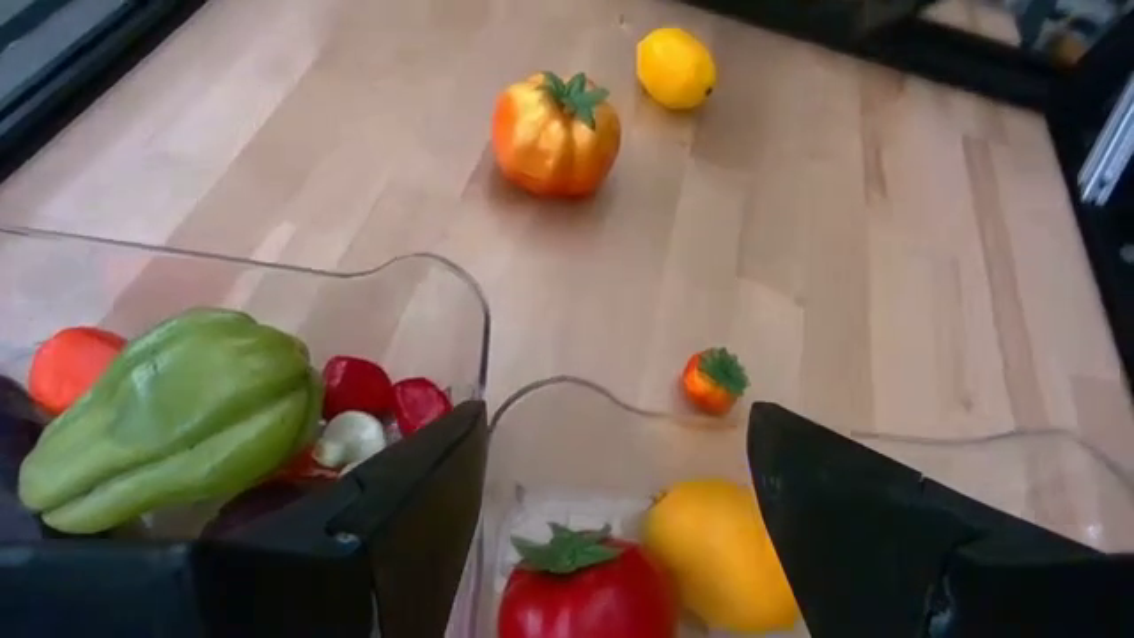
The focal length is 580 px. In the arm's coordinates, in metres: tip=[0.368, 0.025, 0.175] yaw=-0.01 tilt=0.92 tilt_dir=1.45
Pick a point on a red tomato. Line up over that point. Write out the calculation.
Red tomato: at (571, 594)
Spot straight below the gripper: (553, 550)
Error right in the image ≈ 0.006 m
Error up in the image ≈ -0.016 m
Image right, in the arm's axes = (cos(yaw), sin(yaw)) = (cos(-0.01), sin(-0.01)) = (1.000, -0.010)
Image up, in the arm's axes = (-sin(yaw), cos(yaw)) = (0.010, 1.000)
Move = error right × image right + error up × image up = 0.006 × (1.000, -0.010) + (-0.016) × (0.010, 1.000) = (0.006, -0.016) m
New position = tip + move = (0.368, 0.025) + (0.006, -0.016) = (0.374, 0.009) m
Length of the move = √(0.006² + (-0.016)²) = 0.017 m
Lined up already (within 0.02 m)? 0.017 < 0.02, so yes
